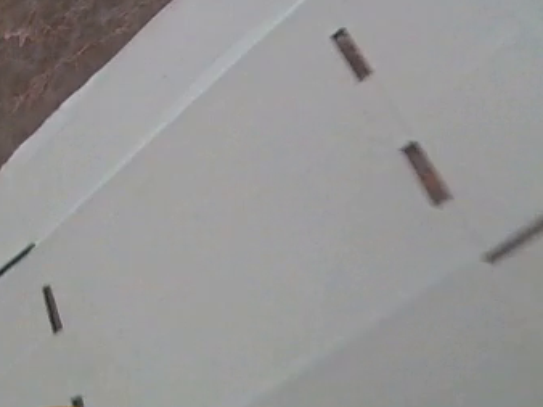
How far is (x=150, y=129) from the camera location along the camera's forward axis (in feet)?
0.76

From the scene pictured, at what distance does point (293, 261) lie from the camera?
184 mm

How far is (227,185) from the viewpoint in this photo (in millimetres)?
204

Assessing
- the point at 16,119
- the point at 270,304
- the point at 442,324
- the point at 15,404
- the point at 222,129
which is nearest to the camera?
the point at 442,324

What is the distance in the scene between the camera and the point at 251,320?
0.619ft

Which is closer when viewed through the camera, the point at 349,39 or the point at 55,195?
the point at 349,39

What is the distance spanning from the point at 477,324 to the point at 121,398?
0.405 ft

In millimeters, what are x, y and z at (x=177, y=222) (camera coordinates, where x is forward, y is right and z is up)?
(213, -31, -6)

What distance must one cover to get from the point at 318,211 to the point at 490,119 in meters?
0.06

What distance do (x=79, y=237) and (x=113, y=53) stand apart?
72mm

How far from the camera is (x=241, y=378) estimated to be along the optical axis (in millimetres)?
187

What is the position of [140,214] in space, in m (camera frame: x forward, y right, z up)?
(0.225, -0.045, -0.004)

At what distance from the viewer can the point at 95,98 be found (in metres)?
0.25

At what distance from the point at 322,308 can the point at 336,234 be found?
2.1 centimetres

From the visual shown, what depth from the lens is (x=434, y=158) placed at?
164mm

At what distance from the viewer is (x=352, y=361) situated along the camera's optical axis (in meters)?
0.17

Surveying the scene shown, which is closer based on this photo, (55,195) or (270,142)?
(270,142)

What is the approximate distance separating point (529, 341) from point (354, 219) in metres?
0.06

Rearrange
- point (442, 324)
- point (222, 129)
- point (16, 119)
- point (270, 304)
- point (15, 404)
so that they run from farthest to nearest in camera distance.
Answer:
point (16, 119)
point (15, 404)
point (222, 129)
point (270, 304)
point (442, 324)

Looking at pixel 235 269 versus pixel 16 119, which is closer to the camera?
pixel 235 269

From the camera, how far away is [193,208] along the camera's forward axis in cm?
21.1

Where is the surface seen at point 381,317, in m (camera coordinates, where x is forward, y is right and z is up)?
(0.164, 0.029, -0.030)
